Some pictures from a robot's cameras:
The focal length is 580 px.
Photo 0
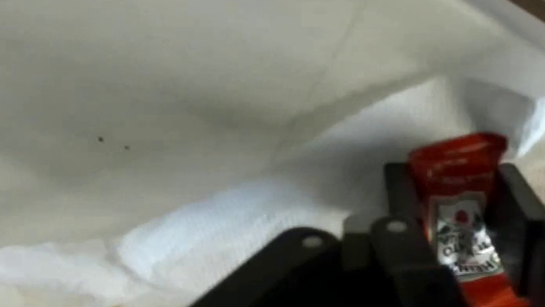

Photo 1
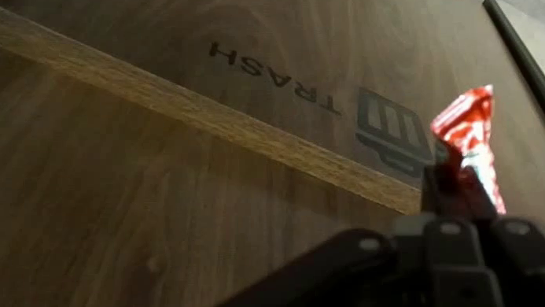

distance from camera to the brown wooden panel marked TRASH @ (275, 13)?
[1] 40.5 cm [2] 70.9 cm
1
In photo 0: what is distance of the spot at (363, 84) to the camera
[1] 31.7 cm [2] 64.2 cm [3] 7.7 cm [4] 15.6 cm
4
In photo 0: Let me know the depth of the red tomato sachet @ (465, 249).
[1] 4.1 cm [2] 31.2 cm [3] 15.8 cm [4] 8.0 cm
3
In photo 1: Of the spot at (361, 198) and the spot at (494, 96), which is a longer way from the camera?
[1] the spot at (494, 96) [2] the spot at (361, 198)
1
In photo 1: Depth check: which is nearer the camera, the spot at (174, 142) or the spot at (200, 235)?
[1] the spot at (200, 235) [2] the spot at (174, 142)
1
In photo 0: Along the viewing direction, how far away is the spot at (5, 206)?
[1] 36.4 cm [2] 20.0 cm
2
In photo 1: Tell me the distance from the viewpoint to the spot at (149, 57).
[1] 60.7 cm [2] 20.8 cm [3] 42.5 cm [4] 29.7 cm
4
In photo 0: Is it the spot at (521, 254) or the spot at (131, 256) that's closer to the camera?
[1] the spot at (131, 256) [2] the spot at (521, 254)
2
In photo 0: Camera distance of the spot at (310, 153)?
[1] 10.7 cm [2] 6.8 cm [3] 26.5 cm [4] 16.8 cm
4
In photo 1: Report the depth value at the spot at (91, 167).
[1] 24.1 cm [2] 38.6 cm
1
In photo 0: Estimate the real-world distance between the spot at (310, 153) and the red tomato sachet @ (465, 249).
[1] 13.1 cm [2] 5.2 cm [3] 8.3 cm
2
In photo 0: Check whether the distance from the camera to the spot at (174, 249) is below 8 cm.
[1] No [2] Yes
1
